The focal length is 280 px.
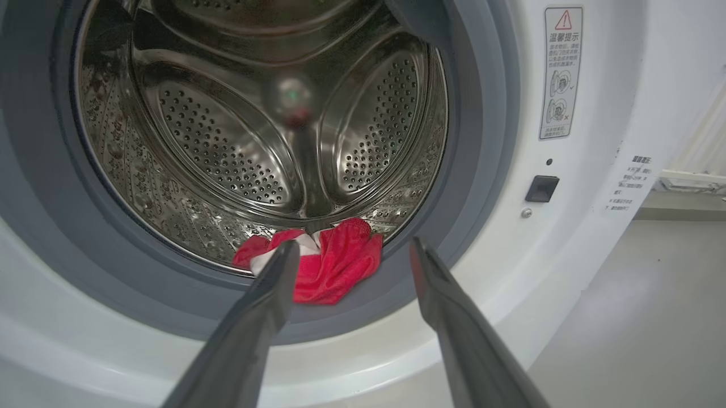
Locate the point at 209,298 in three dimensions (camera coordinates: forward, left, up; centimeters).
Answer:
(24.4, 13.3, -9.0)

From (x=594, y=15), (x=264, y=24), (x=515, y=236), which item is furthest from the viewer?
(x=264, y=24)

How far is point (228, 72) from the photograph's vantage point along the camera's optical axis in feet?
1.41

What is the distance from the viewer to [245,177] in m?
0.53

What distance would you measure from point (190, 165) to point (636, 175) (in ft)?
1.97

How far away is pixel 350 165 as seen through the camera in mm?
532

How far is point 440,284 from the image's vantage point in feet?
0.26

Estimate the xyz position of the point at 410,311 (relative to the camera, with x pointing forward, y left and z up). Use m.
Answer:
(0.253, -0.047, -0.106)

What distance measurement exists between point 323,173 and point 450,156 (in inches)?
13.21

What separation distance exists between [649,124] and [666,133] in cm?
2.3

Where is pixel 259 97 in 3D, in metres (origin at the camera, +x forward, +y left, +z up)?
(0.448, 0.161, 0.161)

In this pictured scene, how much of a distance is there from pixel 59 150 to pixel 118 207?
2.91 inches

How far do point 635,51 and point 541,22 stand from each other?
61 millimetres

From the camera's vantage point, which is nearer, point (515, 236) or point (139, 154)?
point (515, 236)

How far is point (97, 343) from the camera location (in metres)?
0.21

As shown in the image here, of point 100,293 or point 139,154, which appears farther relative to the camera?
point 139,154

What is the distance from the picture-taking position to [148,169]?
412 millimetres

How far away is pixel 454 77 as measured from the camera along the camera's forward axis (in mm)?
193

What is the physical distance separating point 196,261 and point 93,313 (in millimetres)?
90

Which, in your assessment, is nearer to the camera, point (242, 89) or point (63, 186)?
point (63, 186)

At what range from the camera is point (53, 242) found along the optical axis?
165 mm

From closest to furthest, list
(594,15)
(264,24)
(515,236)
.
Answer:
(594,15)
(515,236)
(264,24)

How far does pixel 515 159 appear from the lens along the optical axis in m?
0.20
